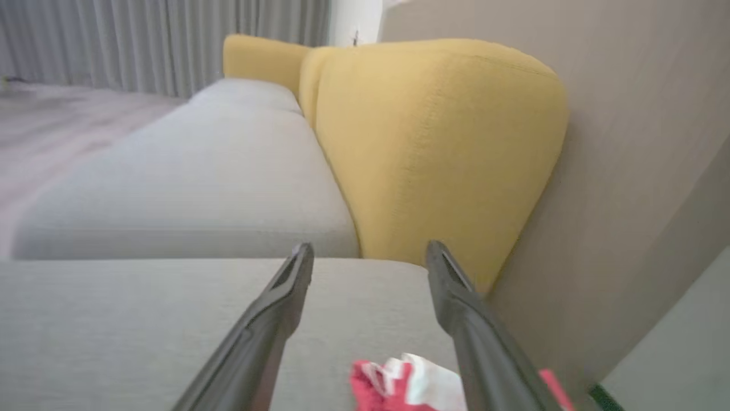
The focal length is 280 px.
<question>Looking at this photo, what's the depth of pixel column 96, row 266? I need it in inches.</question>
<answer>11.7 inches.</answer>
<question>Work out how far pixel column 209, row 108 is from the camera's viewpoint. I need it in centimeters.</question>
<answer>104.1 centimeters.</answer>
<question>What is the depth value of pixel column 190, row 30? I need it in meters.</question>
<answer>2.700 meters.</answer>
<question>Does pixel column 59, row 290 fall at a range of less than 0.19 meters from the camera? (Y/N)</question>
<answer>N.</answer>
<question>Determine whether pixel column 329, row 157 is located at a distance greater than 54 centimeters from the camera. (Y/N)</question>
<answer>Y.</answer>
